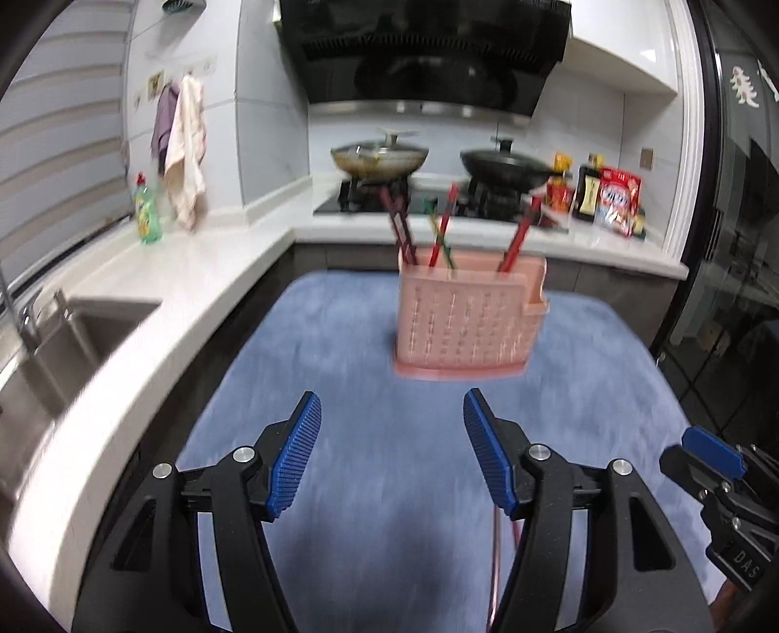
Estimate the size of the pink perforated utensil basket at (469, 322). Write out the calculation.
Physical size ~ 16.1 cm
Edges: (470, 378), (474, 251)
Apparent size = sqrt((474 - 470)**2 + (378 - 251)**2) = 127 px
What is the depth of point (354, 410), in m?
0.325
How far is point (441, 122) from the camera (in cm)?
101.8
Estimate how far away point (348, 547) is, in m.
0.196
